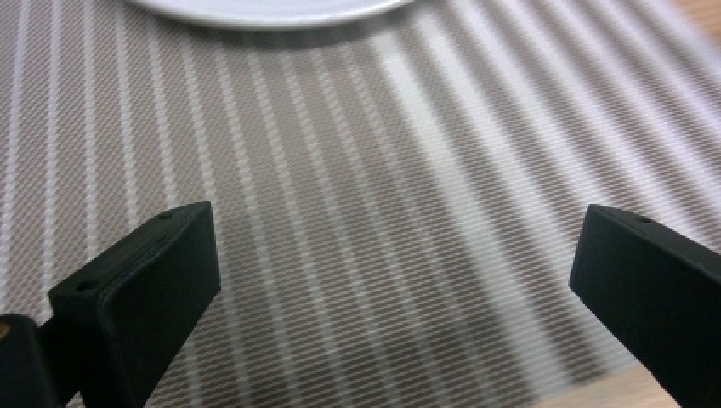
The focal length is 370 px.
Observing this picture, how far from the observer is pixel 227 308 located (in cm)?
11.0

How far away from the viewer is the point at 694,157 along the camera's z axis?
14.0 cm

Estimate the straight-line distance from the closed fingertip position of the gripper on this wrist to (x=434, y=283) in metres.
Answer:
0.02

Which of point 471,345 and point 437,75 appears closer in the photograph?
point 471,345

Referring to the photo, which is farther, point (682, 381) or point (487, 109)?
point (487, 109)

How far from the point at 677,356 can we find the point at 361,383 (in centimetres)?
7.1

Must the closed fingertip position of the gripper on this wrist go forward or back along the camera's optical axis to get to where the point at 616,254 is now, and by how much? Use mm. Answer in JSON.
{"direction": "back", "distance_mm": 37}

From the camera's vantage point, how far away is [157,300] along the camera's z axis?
0.07 m

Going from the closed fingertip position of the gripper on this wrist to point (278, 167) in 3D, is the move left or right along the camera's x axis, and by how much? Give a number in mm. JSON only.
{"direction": "left", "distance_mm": 39}

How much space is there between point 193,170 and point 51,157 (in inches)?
2.01

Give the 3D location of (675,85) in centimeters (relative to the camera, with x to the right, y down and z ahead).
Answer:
(13.4, -5.0, 15.6)

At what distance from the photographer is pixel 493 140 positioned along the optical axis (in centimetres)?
14.0

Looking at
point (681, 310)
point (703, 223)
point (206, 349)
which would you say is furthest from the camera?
point (703, 223)

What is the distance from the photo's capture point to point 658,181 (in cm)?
13.5

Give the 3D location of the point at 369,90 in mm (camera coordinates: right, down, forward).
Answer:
(4, -46, 148)

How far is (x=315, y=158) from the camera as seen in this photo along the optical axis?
0.13 metres

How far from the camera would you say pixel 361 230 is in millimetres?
122

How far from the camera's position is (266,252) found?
0.12 m

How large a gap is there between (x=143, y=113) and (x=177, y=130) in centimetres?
1.7

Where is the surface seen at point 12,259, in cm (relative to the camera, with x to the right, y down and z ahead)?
(-10.9, 1.7, 11.5)

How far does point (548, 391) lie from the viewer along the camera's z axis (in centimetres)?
10.3

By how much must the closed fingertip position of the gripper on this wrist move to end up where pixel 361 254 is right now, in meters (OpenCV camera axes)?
(-0.009, 0.008, 0.005)

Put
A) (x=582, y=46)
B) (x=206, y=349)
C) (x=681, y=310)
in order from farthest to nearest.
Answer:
(x=582, y=46) > (x=206, y=349) > (x=681, y=310)

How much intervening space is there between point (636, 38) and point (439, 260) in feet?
0.48

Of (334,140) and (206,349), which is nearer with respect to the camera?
(206,349)

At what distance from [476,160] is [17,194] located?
16.0cm
